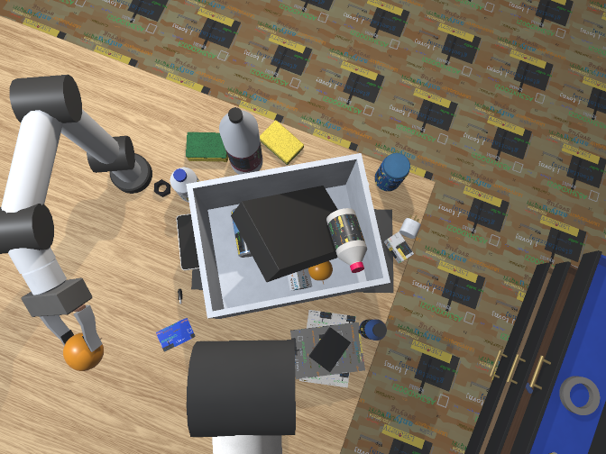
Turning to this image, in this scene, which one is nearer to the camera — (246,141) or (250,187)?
(246,141)

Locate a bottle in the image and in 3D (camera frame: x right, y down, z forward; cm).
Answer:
[347,238], at (9.9, 2.5, 111.0)

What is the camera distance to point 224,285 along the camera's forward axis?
4.215 ft

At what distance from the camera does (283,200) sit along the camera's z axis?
1.154 m

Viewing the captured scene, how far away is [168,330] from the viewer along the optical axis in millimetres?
1261

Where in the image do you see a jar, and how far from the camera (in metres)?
(392, 172), 1.230 metres

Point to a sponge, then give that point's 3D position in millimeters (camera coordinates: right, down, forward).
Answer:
[281,142], at (-57, -226, 1338)

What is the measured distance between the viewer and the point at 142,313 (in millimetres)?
1268

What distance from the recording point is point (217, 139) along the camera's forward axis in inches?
52.04

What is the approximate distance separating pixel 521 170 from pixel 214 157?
58.55 inches

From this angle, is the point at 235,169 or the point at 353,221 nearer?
the point at 353,221

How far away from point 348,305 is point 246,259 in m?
0.290

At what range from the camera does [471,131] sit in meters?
2.220

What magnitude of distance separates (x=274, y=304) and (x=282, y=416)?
615mm

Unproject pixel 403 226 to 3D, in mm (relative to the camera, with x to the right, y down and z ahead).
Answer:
(261, -1, 1295)

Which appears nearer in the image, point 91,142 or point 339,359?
point 91,142

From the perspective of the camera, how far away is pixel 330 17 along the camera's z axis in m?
2.302

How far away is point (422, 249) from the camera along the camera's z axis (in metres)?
2.113

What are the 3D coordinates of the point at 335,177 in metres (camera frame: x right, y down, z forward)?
(0.082, -0.125, 1.247)

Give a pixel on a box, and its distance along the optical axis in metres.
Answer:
(329, 349), 1.190 metres

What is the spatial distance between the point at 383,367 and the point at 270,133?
114.2cm
